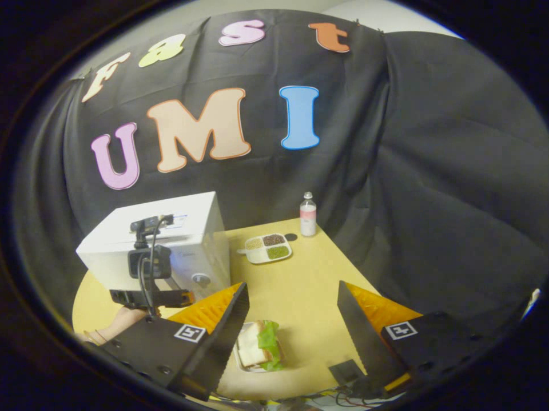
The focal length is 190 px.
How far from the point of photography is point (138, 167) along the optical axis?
57.0 cm

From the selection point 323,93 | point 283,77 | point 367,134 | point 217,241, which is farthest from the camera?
point 367,134

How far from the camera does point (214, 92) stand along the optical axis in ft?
1.659

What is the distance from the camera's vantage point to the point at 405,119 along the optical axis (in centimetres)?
54.1

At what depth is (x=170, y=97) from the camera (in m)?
0.471

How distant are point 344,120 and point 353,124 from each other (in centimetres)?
4.3

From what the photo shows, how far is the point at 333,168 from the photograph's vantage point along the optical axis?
761 mm

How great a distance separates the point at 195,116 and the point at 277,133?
1.040 ft

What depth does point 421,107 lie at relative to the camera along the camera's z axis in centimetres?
43.8

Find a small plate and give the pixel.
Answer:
[252, 369]

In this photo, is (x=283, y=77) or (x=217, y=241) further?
(x=283, y=77)

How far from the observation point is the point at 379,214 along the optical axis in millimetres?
863

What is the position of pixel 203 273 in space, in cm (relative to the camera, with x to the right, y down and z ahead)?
(-15.8, 16.6, 35.7)

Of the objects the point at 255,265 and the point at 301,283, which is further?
the point at 255,265

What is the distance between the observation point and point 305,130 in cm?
65.3

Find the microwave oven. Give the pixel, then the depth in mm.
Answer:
(194,228), 371 mm

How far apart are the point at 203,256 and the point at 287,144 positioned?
0.539m

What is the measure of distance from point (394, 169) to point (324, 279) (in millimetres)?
608

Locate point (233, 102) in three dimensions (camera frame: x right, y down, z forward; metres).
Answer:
(-0.153, -0.409, 0.542)
